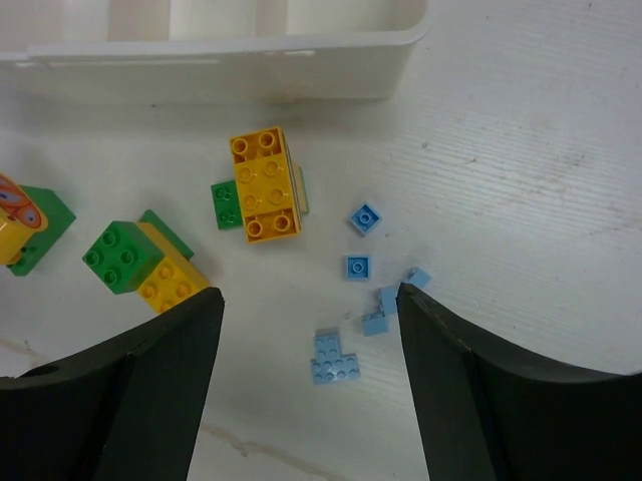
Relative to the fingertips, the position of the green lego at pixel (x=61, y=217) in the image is higher.
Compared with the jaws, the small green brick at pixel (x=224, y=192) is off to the left.
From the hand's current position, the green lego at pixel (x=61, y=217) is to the left.
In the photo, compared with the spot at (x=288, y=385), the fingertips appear higher.
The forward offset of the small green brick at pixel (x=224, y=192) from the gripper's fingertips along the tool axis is 11.9 centimetres.
